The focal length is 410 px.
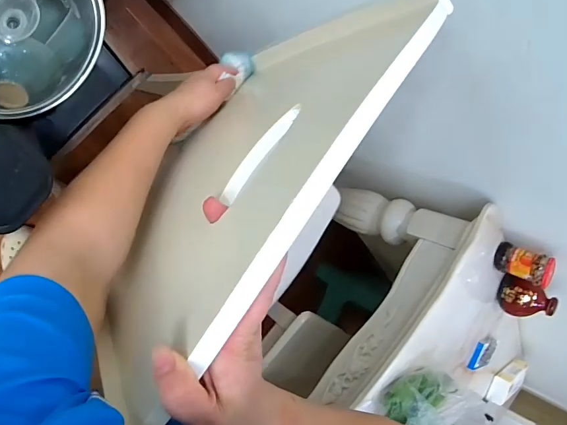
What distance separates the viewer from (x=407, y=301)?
758 mm

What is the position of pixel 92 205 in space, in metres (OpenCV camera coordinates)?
(-0.131, -0.005, 0.258)

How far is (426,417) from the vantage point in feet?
2.02

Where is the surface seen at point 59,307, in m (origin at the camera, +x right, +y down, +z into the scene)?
(-0.122, 0.055, 0.197)

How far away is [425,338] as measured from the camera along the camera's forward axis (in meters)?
0.71

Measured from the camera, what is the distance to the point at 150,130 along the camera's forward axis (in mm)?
342

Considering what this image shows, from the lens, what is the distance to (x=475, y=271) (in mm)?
767

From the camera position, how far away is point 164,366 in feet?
0.59

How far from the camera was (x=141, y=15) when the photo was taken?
3.197 feet

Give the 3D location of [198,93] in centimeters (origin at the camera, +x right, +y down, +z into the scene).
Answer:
(-8.7, -12.6, 40.9)

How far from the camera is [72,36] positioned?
298mm

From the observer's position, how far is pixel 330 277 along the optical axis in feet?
5.28
